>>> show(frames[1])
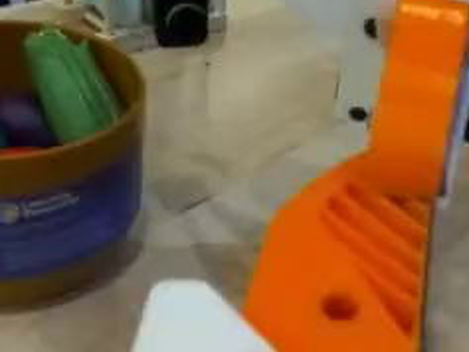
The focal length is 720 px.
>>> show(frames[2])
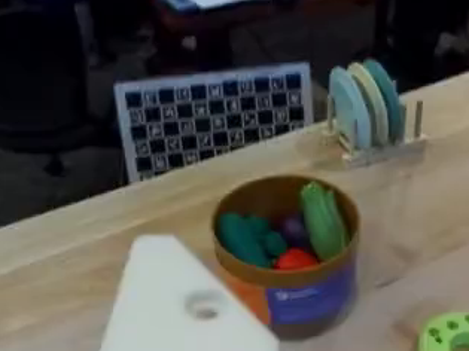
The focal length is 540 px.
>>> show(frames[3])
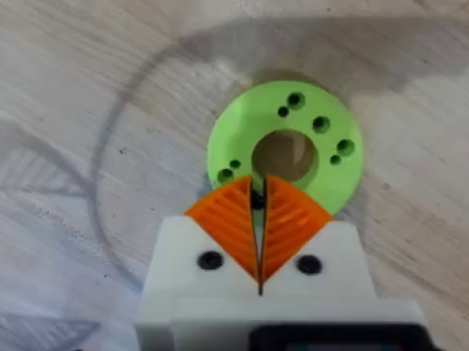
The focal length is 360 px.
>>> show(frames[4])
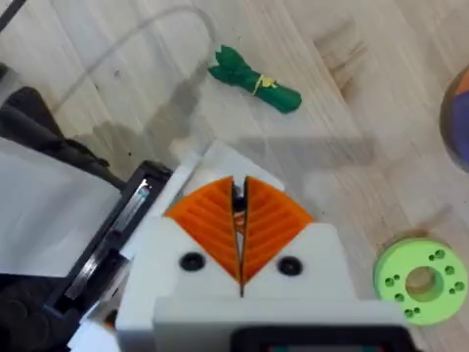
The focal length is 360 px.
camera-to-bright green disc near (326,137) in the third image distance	20cm.
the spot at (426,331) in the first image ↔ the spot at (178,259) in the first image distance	14cm.
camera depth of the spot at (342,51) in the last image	37cm.
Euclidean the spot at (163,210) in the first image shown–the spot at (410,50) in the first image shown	31cm.
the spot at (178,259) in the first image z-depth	41cm.
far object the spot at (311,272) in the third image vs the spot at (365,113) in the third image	The spot at (365,113) in the third image.
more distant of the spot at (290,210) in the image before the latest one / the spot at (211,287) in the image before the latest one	The spot at (290,210) in the image before the latest one.
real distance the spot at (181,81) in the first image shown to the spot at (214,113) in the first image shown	5cm.
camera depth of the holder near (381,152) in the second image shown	72cm.
